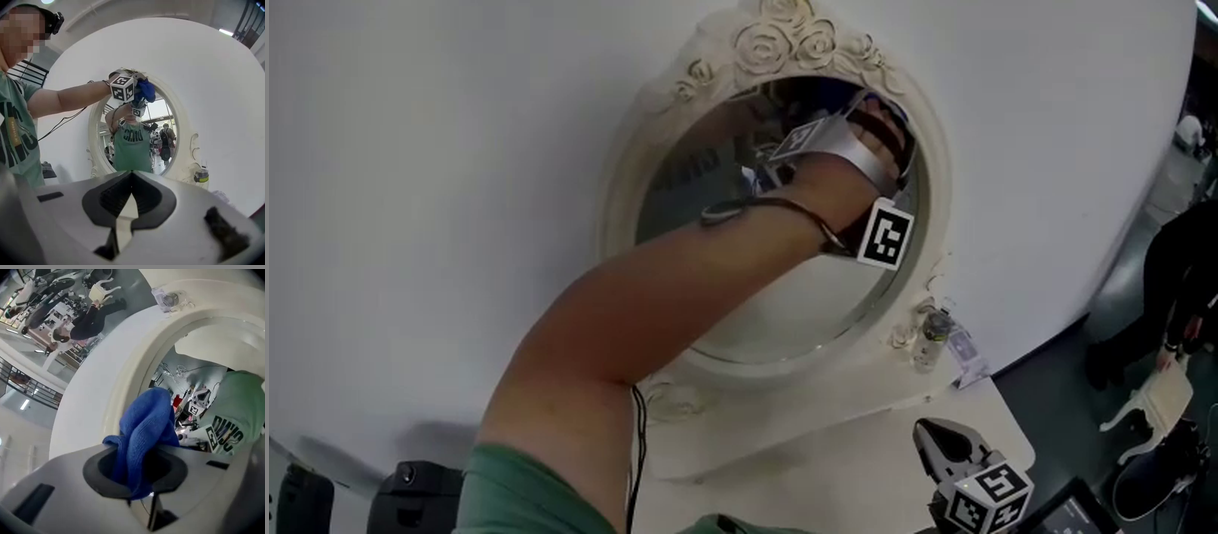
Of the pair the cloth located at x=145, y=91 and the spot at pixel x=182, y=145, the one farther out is the cloth located at x=145, y=91.
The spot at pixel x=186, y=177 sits twenty-nine centimetres from the camera.
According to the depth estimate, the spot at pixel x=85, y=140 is forty-eight centimetres from the camera.
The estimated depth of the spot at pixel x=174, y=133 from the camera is thirty-six centimetres.
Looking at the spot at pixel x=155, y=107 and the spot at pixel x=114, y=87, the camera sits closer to the spot at pixel x=114, y=87.
